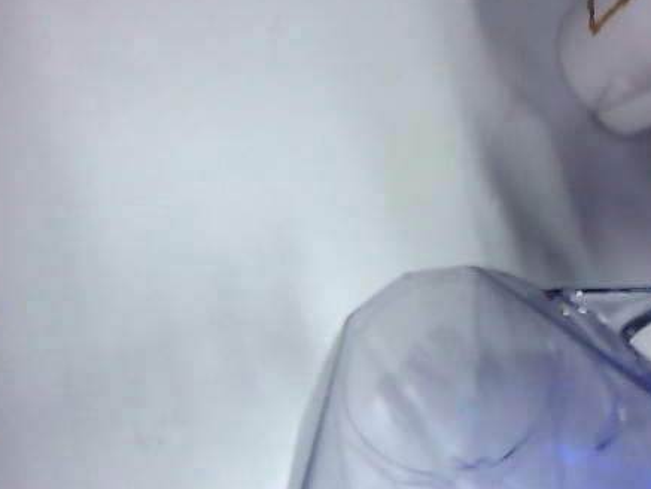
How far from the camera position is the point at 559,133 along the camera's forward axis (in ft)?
1.024

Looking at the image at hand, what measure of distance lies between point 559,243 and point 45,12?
22.6 cm

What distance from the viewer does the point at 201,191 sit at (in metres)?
0.257

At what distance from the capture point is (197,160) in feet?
0.853

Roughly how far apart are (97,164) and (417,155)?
0.127 meters

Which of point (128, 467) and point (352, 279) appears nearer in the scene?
point (128, 467)

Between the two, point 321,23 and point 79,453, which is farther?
point 321,23

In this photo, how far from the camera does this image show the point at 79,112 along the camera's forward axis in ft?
0.828

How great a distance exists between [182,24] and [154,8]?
0.039 ft

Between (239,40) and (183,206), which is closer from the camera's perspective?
(183,206)

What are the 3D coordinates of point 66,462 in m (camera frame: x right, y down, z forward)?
(-0.085, 0.071, 0.222)

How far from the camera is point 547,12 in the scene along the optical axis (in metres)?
0.327

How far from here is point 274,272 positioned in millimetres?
258

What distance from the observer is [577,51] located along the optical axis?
0.298 m

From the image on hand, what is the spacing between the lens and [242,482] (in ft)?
0.772

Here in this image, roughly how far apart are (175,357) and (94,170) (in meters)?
0.073

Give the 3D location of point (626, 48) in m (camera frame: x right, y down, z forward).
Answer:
(0.119, -0.077, 0.269)
